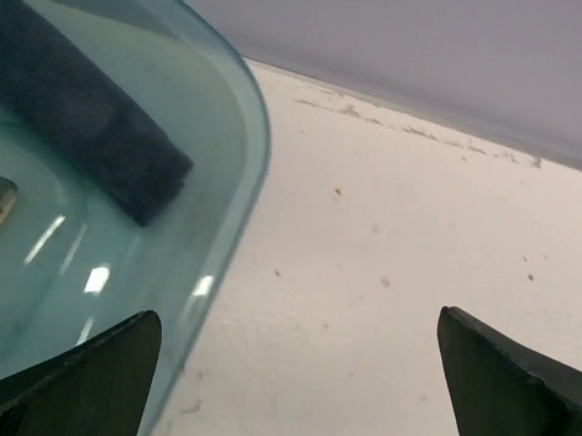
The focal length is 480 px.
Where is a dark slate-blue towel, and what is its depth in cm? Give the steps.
Location: (1, 43)
Edges: (36, 131), (94, 65)
Size in the image = sqrt((94 - 36)^2 + (131 - 65)^2) = 88 px
Physical size ≈ 5.2 cm
Distance = focal length * physical size / size in the image = 480 * 5.2 / 88 = 28.4 cm
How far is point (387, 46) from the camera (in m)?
0.38
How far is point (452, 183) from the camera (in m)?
0.46
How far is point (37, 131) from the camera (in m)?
0.29
